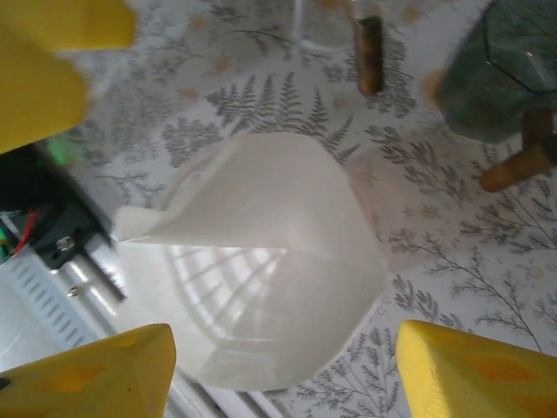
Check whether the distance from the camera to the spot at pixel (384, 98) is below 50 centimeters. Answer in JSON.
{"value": true}
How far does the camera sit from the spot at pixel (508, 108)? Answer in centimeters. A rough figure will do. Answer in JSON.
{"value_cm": 23}
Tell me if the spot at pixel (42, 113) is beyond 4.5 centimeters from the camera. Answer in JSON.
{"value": true}
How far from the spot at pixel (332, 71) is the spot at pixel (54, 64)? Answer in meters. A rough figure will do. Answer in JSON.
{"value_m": 0.28}
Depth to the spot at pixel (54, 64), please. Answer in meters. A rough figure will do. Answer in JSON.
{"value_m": 0.08}
